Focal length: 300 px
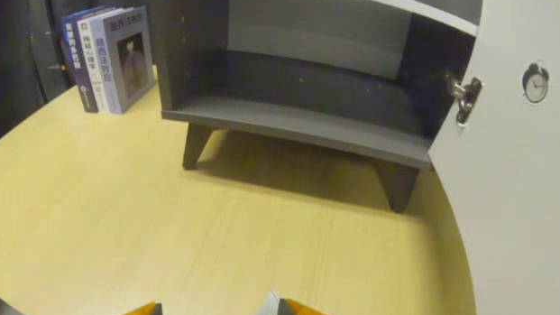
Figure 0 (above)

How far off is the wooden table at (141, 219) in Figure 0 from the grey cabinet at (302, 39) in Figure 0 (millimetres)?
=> 484 millimetres
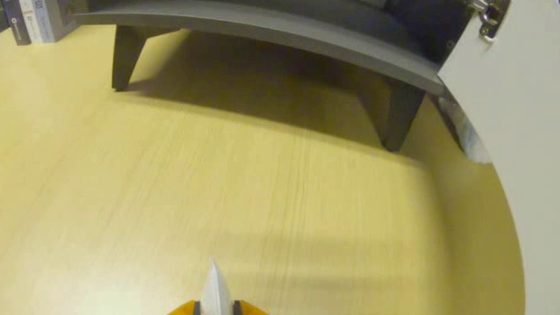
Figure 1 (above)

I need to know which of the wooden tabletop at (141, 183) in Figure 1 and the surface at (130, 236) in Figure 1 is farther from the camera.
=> the wooden tabletop at (141, 183) in Figure 1
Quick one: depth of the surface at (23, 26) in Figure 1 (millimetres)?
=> 315 millimetres
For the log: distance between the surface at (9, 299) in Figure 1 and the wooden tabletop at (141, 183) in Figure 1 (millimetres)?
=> 167 millimetres
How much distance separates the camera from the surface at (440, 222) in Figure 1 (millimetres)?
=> 279 millimetres
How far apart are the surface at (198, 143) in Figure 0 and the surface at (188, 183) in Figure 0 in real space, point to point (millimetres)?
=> 70 millimetres
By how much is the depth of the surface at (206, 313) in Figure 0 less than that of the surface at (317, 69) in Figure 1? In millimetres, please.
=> 140 millimetres
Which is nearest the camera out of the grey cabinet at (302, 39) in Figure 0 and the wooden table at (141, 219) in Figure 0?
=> the wooden table
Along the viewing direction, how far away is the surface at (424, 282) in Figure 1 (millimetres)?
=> 231 millimetres
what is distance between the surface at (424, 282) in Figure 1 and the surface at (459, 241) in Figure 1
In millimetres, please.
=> 79 millimetres
